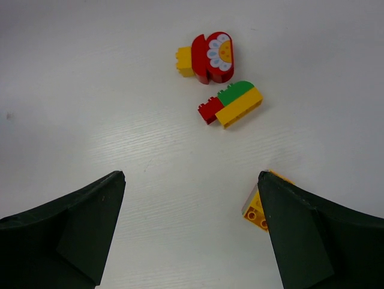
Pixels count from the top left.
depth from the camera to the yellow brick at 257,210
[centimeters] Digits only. 26.8
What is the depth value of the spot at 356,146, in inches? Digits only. 12.0
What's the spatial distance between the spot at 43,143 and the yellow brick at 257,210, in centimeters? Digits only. 35.4
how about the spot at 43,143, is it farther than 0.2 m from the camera Yes
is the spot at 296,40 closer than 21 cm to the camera No
